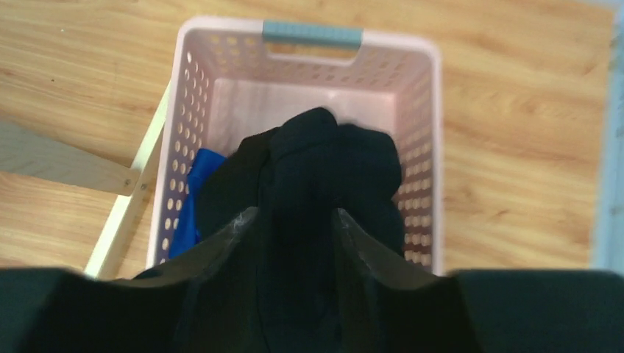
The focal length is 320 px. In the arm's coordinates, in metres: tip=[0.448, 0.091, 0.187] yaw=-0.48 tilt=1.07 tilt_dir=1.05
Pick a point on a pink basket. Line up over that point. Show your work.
Pink basket: at (243, 87)
Where the gripper would land: (292, 228)
Offset right in the picture ≈ -0.051 m
Offset up in the picture ≈ 0.140 m
Picture right, in the arm's axes = (cos(yaw), sin(yaw)) = (cos(-0.48), sin(-0.48)) = (0.887, -0.462)
Picture up, in the arm's axes = (-sin(yaw), cos(yaw)) = (0.462, 0.887)
Move = offset right × picture right + offset up × picture up = -0.051 × (0.887, -0.462) + 0.140 × (0.462, 0.887) = (0.019, 0.148) m
Goal = tip + move = (0.448, 0.091) + (0.019, 0.148) = (0.467, 0.239) m
Length of the move = √(0.019² + 0.148²) = 0.149 m
Lined up to begin with (within 0.02 m)? 0.149 ≥ 0.02, so no
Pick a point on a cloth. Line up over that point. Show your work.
Cloth: at (209, 159)
Where the gripper would land: (292, 228)
Offset right in the picture ≈ -0.073 m
Offset up in the picture ≈ 0.056 m
Picture right, in the arm's axes = (cos(yaw), sin(yaw)) = (cos(-0.48), sin(-0.48)) = (0.887, -0.462)
Picture up, in the arm's axes = (-sin(yaw), cos(yaw)) = (0.462, 0.887)
Move = offset right × picture right + offset up × picture up = -0.073 × (0.887, -0.462) + 0.056 × (0.462, 0.887) = (-0.039, 0.083) m
Goal = tip + move = (0.448, 0.091) + (-0.039, 0.083) = (0.409, 0.174) m
Length of the move = √((-0.039)² + 0.083²) = 0.092 m
Lined up to begin with (within 0.02 m)? 0.092 ≥ 0.02, so no
